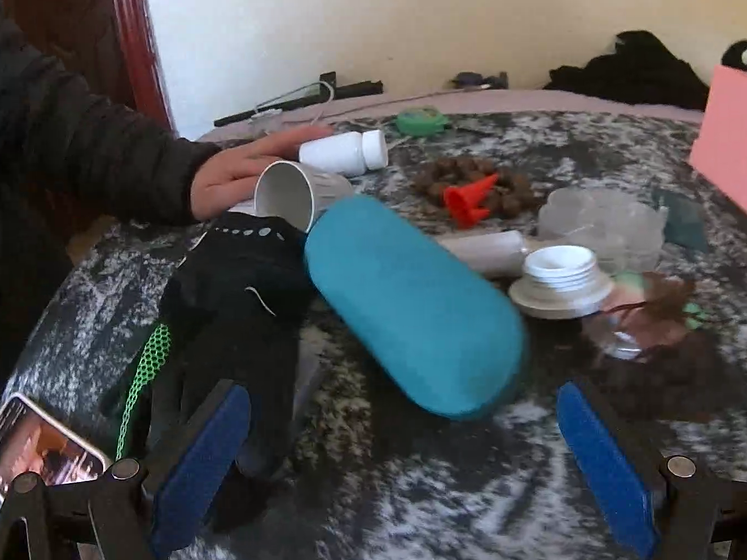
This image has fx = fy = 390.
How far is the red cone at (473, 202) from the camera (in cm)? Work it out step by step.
Actual size ≈ 3.1 cm
Edge pixels: (468, 183), (479, 222)
Size in pixels = √((479 − 468)² + (222 − 183)²) = 41 px
Depth = focal length × actual size / size in pixels = 390 × 3.1 / 41 = 29.5 cm
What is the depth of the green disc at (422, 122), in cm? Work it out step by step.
Actual size ≈ 6.3 cm
Edge pixels: (395, 124), (448, 121)
Size in pixels = √((448 − 395)² + (124 − 121)²) = 53 px
Depth = focal length × actual size / size in pixels = 390 × 6.3 / 53 = 46.4 cm
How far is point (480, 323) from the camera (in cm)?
16.1
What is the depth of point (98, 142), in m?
0.295
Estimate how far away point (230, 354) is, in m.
0.154
